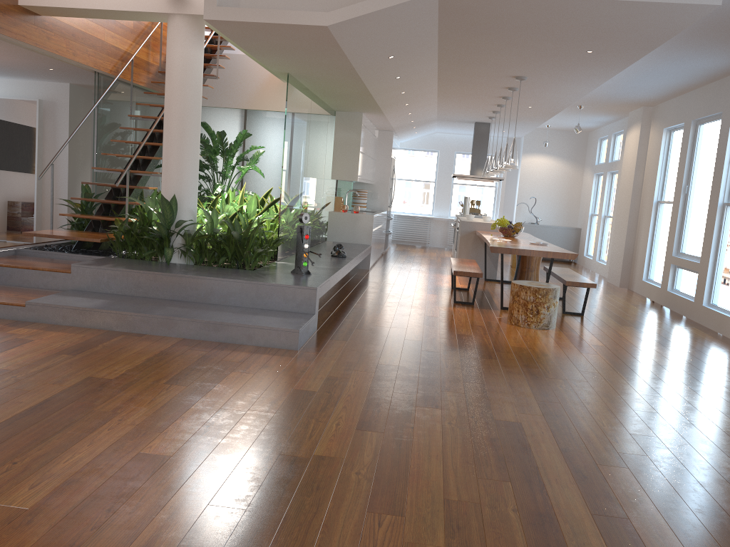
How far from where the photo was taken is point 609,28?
4.75m

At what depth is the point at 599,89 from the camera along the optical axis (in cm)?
823

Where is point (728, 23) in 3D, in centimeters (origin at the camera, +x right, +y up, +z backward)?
(287, 198, -499)

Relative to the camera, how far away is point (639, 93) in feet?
27.2

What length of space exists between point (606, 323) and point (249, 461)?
489cm

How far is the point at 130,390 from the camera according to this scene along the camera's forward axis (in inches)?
135

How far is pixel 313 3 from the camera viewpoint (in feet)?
14.6

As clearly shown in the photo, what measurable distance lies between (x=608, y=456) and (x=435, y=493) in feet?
3.38

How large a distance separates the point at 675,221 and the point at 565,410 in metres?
5.30

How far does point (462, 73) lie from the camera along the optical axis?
693 centimetres

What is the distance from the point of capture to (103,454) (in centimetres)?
264

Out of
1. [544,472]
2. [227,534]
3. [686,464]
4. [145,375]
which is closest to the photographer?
[227,534]

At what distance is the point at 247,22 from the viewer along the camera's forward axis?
440 cm

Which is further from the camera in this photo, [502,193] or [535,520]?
[502,193]

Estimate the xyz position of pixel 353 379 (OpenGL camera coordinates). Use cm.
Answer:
(-7, -66, -396)

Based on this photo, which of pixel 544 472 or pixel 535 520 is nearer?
pixel 535 520

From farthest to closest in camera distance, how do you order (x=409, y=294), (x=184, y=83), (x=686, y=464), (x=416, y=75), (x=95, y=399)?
(x=409, y=294) → (x=416, y=75) → (x=184, y=83) → (x=95, y=399) → (x=686, y=464)

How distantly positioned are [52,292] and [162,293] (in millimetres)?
923

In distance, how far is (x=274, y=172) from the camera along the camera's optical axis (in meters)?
10.0

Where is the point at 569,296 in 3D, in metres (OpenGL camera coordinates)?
(2.68, -0.30, -8.28)

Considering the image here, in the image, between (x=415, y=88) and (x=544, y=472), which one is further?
(x=415, y=88)

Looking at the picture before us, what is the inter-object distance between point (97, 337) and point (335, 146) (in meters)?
5.49

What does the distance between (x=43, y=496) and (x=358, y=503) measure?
1139mm
